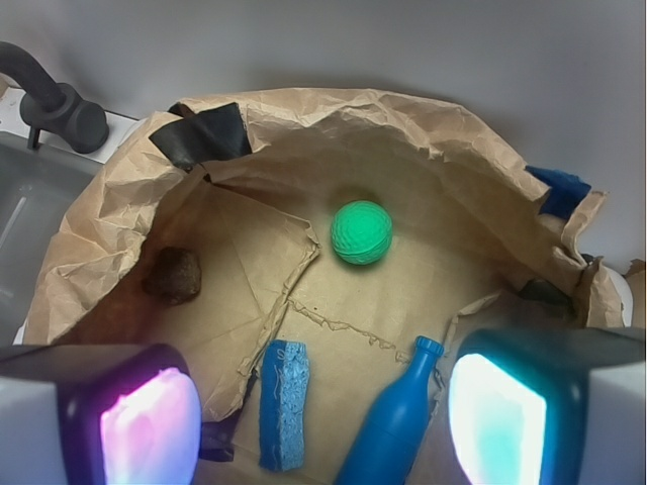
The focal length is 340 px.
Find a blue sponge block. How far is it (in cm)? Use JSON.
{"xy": [284, 405], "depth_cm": 17.7}
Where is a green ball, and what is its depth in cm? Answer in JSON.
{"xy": [361, 232], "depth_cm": 20.1}
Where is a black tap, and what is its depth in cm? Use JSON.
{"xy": [61, 106], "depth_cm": 23.9}
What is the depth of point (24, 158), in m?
0.292
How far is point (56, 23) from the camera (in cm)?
20.8
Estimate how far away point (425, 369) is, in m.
0.189
